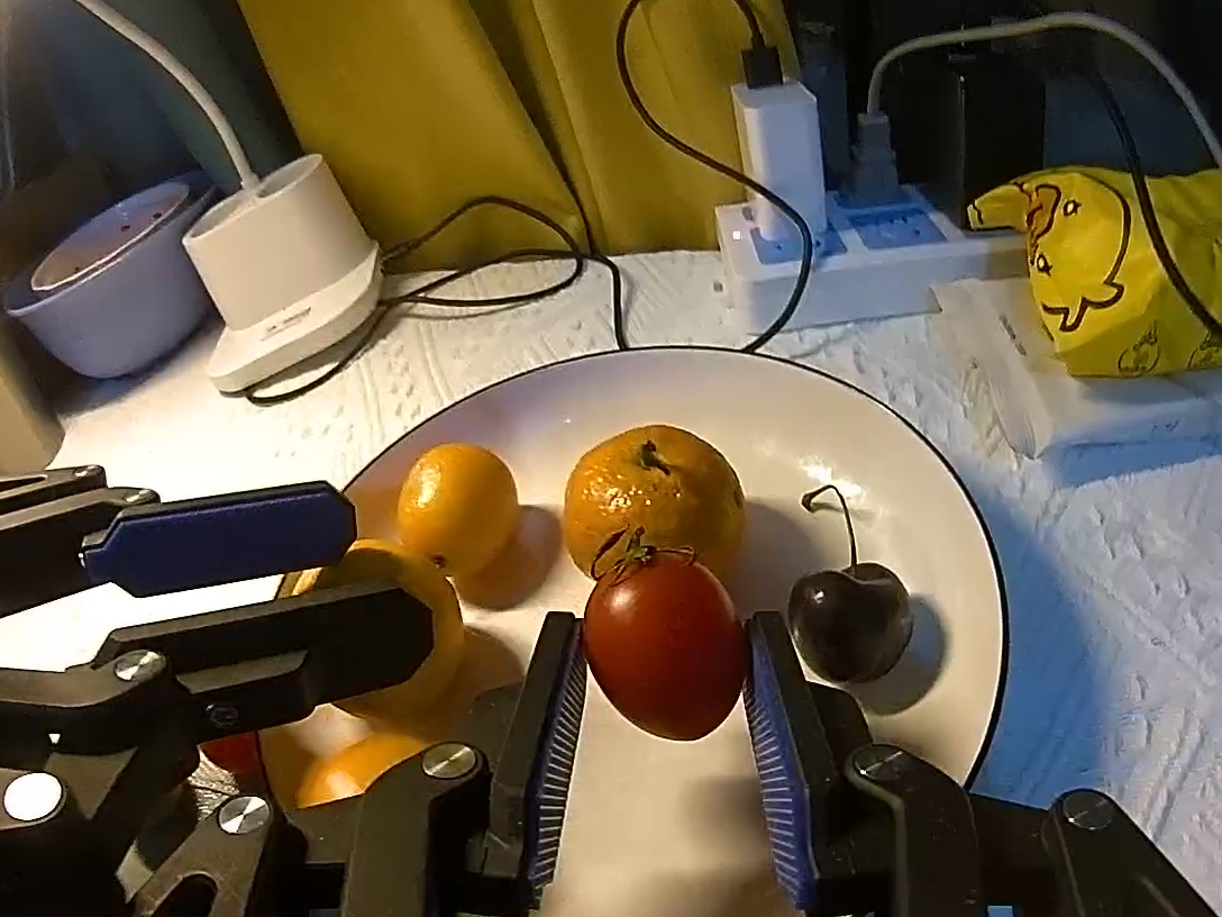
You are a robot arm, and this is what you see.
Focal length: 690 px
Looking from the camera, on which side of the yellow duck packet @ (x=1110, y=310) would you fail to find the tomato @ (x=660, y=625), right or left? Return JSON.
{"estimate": "right"}
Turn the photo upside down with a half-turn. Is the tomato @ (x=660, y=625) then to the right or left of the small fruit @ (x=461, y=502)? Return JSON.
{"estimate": "left"}
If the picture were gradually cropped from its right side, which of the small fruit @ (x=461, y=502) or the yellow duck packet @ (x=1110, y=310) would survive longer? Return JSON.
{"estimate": "the small fruit"}
